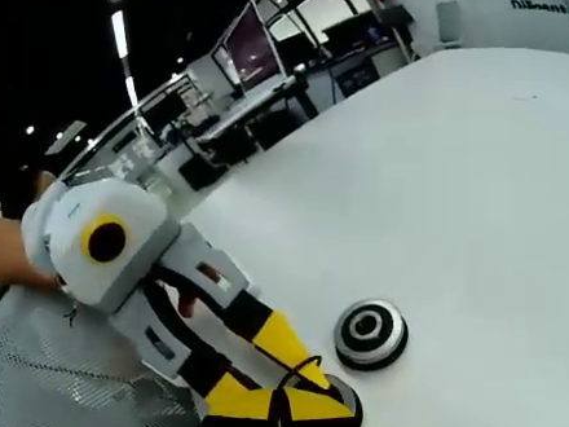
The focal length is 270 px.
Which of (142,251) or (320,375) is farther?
(142,251)

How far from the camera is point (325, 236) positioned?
25.1 centimetres

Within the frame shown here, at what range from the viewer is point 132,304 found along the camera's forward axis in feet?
0.467

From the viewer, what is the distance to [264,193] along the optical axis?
0.408 m

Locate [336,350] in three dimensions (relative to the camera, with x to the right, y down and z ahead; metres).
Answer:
(0.031, 0.079, 0.144)

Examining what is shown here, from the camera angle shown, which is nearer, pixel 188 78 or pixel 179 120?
pixel 179 120

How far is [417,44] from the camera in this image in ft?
5.926

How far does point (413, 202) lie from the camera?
8.75 inches

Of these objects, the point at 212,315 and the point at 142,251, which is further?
the point at 212,315

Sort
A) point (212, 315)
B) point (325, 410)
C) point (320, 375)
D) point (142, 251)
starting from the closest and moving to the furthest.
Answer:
point (325, 410)
point (320, 375)
point (142, 251)
point (212, 315)

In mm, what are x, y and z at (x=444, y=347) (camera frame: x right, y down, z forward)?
(88, 69, 117)

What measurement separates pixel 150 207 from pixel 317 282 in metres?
0.135

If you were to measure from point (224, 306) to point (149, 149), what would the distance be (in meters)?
5.009

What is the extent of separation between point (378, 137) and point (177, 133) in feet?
11.513

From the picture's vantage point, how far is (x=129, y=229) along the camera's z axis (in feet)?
0.419

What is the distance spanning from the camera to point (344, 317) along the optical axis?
0.490 feet

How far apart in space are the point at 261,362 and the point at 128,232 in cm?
12.6

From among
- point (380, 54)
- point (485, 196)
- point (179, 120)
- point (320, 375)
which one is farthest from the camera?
point (179, 120)

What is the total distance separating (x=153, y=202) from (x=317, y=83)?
2.041 metres

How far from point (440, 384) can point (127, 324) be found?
0.594ft

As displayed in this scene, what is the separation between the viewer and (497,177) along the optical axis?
187 mm

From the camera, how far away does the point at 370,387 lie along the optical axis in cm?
12.2

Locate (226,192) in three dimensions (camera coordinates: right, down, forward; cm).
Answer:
(-11.0, -4.2, 51.9)
